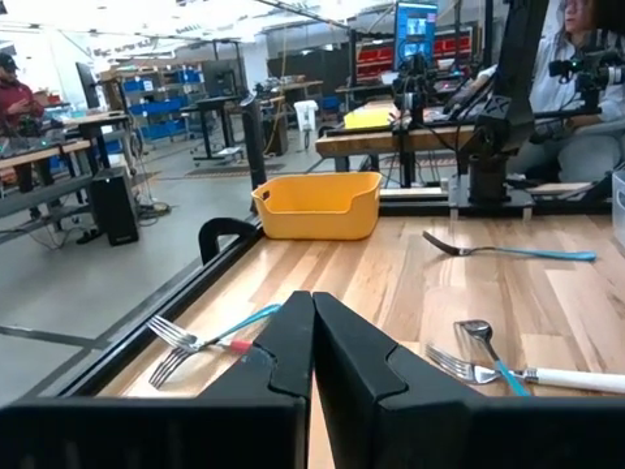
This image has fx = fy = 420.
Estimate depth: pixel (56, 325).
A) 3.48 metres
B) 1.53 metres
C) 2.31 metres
C

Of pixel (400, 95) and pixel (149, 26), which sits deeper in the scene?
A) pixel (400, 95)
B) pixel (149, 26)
B

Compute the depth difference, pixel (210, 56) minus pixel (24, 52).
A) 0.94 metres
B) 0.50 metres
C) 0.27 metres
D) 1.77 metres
A

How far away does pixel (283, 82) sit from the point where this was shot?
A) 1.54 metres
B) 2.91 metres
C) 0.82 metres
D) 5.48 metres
D

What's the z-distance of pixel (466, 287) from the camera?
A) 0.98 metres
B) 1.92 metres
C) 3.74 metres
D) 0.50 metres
D

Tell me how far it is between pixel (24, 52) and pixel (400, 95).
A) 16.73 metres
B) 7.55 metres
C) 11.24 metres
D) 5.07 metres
D

